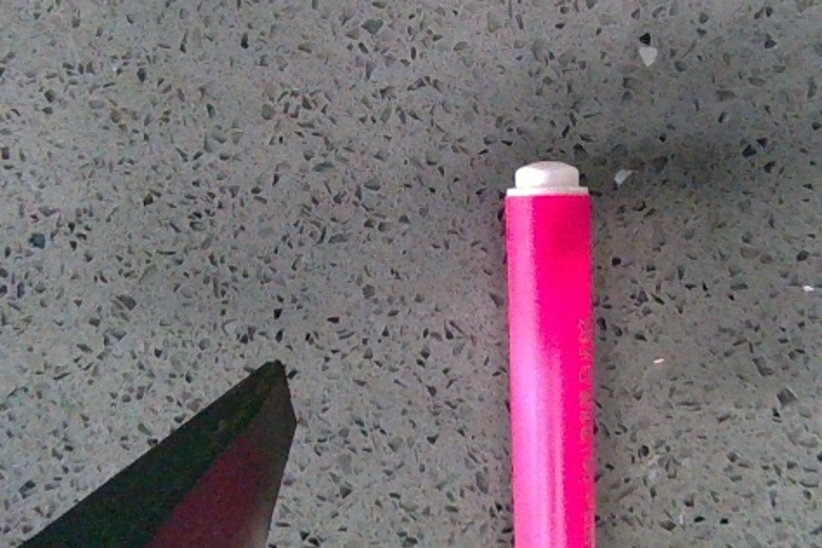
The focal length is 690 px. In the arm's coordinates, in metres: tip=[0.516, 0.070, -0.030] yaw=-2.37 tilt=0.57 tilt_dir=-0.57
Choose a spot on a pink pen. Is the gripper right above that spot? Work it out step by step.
Pink pen: pixel (548, 203)
Going straight down, the gripper lands at: (567, 360)
Gap right in the image ≈ -0.004 m
Gap up in the image ≈ 0.028 m
Image right, in the arm's axes = (cos(yaw), sin(yaw)) = (cos(-2.37), sin(-2.37)) = (-0.717, -0.697)
Image up, in the arm's axes = (-sin(yaw), cos(yaw)) = (0.697, -0.717)
Move = gap right × image right + gap up × image up = -0.004 × (-0.717, -0.697) + 0.028 × (0.697, -0.717) = (0.022, -0.017) m
Goal = tip + move = (0.516, 0.070) + (0.022, -0.017) = (0.538, 0.053) m
Length of the move = √(0.022² + (-0.017)²) = 0.028 m
Lined up (within 0.02 m)? 0.028 ≥ 0.02, so no
